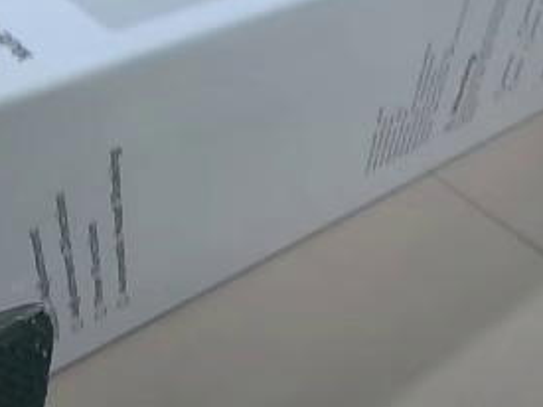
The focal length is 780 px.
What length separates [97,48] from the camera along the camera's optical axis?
0.484 ft

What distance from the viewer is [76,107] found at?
0.475ft

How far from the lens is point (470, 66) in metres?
0.236

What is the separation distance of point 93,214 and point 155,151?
1.8 centimetres

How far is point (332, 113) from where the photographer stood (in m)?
0.201

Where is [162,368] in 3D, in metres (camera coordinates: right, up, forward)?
(-0.025, -0.038, 0.179)

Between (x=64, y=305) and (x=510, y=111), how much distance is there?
17.0 cm

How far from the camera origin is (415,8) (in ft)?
0.658

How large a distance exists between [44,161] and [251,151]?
5.5 cm

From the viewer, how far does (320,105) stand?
195 mm

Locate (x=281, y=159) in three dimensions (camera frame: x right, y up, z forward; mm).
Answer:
(2, 11, 197)

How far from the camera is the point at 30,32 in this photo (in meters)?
0.151

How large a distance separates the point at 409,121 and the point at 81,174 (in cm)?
11.0

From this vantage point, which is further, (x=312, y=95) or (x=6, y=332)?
(x=312, y=95)

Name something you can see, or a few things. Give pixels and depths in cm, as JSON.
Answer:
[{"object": "box", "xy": [166, 30], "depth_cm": 15.4}]

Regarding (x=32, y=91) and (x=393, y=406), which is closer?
(x=32, y=91)

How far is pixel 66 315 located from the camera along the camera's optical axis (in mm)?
174

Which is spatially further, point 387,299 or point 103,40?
point 387,299
